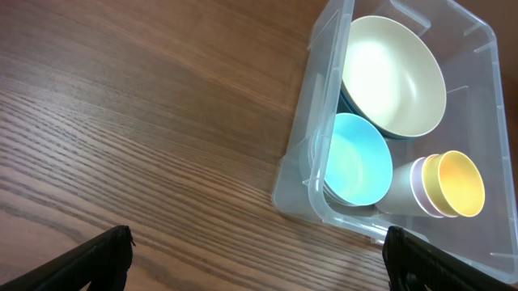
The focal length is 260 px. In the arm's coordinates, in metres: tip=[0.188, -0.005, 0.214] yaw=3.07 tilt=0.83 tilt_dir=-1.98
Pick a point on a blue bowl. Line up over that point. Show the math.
Blue bowl: pixel (358, 170)
Spot straight below the gripper: (187, 232)
Error right in the picture ≈ 0.224 m
Error up in the picture ≈ 0.084 m
Picture right, in the arm's axes = (cos(yaw), sin(yaw)) = (cos(3.07), sin(3.07)) = (-0.997, 0.072)
Picture up, in the arm's axes = (-sin(yaw), cos(yaw)) = (-0.072, -0.997)
Move = error right · picture right + error up · picture up = 0.224 · (-0.997, 0.072) + 0.084 · (-0.072, -0.997) = (-0.229, -0.068) m
Target = tip + move = (0.188, -0.005) + (-0.229, -0.068) = (-0.041, -0.073) m
Distance to move = √((-0.229)² + (-0.068)²) = 0.239 m
Lined up already (within 0.02 m)? 0.239 ≥ 0.02, so no
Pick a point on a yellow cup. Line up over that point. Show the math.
Yellow cup: pixel (454, 184)
Spot straight below the gripper: (187, 232)
Error right in the picture ≈ 0.292 m
Error up in the picture ≈ 0.057 m
Picture right, in the arm's axes = (cos(yaw), sin(yaw)) = (cos(3.07), sin(3.07)) = (-0.997, 0.072)
Picture up, in the arm's axes = (-sin(yaw), cos(yaw)) = (-0.072, -0.997)
Move = error right · picture right + error up · picture up = 0.292 · (-0.997, 0.072) + 0.057 · (-0.072, -0.997) = (-0.295, -0.036) m
Target = tip + move = (0.188, -0.005) + (-0.295, -0.036) = (-0.107, -0.041) m
Distance to move = √((-0.295)² + (-0.036)²) = 0.297 m
Lined up already (within 0.02 m)? 0.297 ≥ 0.02, so no
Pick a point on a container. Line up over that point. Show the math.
Container: pixel (477, 238)
Spot straight below the gripper: (187, 232)
Error right in the picture ≈ 0.342 m
Error up in the picture ≈ -0.005 m
Picture right, in the arm's axes = (cos(yaw), sin(yaw)) = (cos(3.07), sin(3.07)) = (-0.997, 0.072)
Picture up, in the arm's axes = (-sin(yaw), cos(yaw)) = (-0.072, -0.997)
Move = error right · picture right + error up · picture up = 0.342 · (-0.997, 0.072) + (-0.005) · (-0.072, -0.997) = (-0.341, 0.030) m
Target = tip + move = (0.188, -0.005) + (-0.341, 0.030) = (-0.153, 0.025) m
Distance to move = √((-0.341)² + 0.030²) = 0.342 m
Lined up already (within 0.02 m)? 0.342 ≥ 0.02, so no
